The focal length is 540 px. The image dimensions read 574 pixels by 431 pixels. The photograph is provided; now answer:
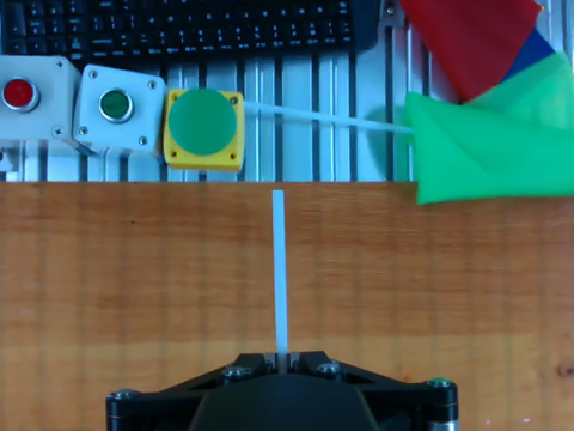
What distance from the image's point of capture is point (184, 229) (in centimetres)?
55.9

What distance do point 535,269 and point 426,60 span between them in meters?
0.254

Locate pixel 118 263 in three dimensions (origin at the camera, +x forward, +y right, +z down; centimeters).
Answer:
(55.2, -17.2, 5.0)

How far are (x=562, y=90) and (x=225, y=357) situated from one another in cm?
46.0

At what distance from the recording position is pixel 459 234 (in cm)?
57.9

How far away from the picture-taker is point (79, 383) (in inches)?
21.28

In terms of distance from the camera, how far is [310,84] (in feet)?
1.905

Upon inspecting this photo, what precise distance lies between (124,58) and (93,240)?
18.7 centimetres

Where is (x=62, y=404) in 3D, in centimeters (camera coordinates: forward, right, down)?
(53.8, -22.4, 18.8)

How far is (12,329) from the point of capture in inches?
21.26

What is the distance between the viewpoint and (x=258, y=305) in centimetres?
55.9

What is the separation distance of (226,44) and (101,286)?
0.914 ft

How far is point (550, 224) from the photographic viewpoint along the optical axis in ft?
1.923

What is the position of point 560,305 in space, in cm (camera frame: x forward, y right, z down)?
(58.1, 29.3, 9.7)

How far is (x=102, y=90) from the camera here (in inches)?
19.37

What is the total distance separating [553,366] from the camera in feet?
1.890

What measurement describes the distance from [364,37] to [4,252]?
43.0 centimetres

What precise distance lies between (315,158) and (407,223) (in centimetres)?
12.0
